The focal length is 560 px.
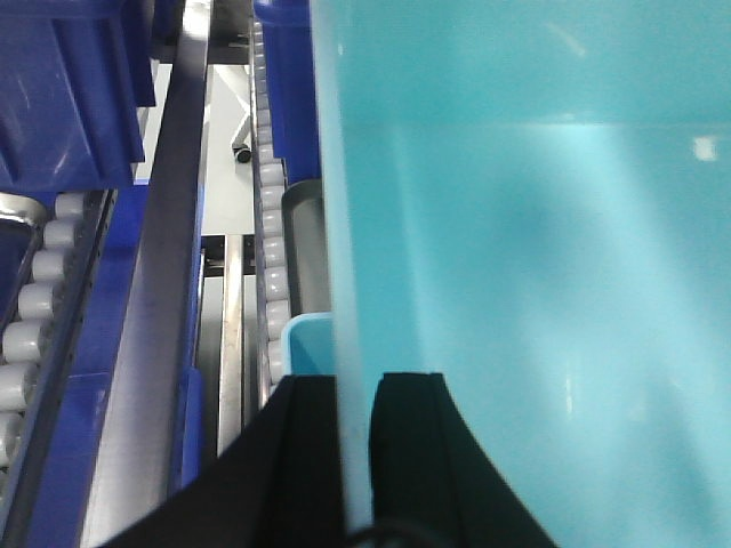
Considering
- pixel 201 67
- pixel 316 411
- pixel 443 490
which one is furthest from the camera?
pixel 201 67

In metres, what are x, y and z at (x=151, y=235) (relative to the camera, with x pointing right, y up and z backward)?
(-0.151, 0.010, -0.428)

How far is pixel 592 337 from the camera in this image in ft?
0.69

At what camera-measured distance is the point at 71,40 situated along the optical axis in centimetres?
40.6

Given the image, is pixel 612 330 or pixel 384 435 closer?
pixel 384 435

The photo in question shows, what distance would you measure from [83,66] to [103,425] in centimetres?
26.0

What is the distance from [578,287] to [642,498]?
7.7 cm

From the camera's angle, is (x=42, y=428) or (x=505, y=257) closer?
(x=505, y=257)

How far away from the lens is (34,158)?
467 millimetres

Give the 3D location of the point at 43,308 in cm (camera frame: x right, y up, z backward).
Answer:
(-22.1, -4.3, -41.1)

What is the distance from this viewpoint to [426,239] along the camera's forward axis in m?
0.22

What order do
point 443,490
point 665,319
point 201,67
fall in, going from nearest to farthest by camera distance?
point 443,490, point 665,319, point 201,67

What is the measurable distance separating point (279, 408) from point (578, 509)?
0.505 ft

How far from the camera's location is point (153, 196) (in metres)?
0.46

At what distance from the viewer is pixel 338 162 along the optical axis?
13.1 centimetres

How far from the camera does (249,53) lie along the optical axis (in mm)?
835

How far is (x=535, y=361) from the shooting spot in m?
0.21

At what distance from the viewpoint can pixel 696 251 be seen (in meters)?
0.21

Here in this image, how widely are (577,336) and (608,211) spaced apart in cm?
5.2

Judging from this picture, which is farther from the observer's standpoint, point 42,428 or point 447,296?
point 42,428

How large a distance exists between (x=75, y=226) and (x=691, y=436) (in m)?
0.45

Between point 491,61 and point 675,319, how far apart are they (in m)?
0.13

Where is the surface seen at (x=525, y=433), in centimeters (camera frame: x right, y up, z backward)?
(6.4, -6.8, -20.9)
